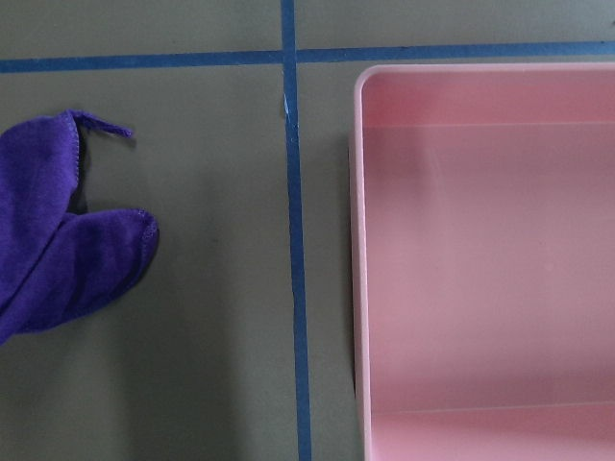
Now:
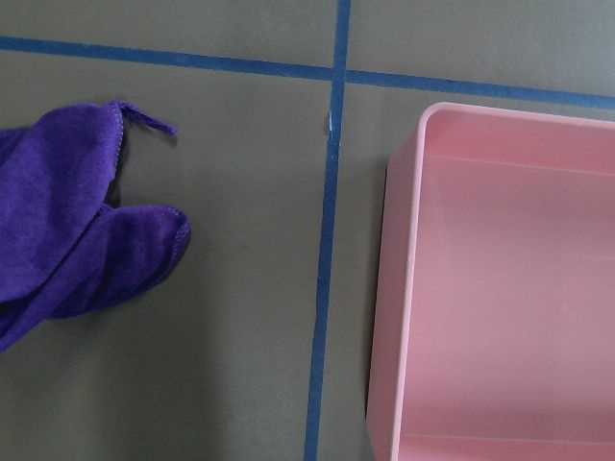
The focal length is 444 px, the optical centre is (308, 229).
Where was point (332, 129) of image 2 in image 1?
[288, 112]
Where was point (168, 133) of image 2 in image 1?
[124, 135]
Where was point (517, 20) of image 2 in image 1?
out of view
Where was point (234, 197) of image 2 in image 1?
[199, 192]
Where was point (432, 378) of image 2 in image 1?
[420, 353]
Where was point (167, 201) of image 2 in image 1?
[133, 203]
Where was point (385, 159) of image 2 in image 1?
[346, 136]
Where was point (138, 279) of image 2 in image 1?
[111, 284]
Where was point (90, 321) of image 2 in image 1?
[73, 329]
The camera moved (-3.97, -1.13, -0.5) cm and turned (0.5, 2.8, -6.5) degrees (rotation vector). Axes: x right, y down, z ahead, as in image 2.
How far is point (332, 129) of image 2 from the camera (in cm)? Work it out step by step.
Match in image 1: (288, 112)
Lens distortion: small
Without the rotation = (288, 112) rotated by (-0.5, -2.8, 6.5) degrees = (279, 113)
Parallax in x = 279 - 332 = -53 px
Pixels from centre = 279 - 308 = -29 px
Depth = (focal length * move right - pixels from centre * move ahead) / parallax = (444 * (-3.97) - (-29) * (-0.5)) / (-53) = (-1762.68 - 14.5) / (-53) = -1777.18 / (-53) = 33.5 cm
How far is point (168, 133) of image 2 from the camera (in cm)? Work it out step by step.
Match in image 1: (124, 135)
Lens distortion: small
Without the rotation = (124, 135) rotated by (-0.5, -2.8, 6.5) degrees = (110, 115)
Parallax in x = 110 - 168 = -58 px
Pixels from centre = 110 - 308 = -198 px
Depth = (focal length * move right - pixels from centre * move ahead) / parallax = (444 * (-3.97) - (-198) * (-0.5)) / (-58) = (-1762.68 - 99) / (-58) = -1861.68 / (-58) = 32.1 cm
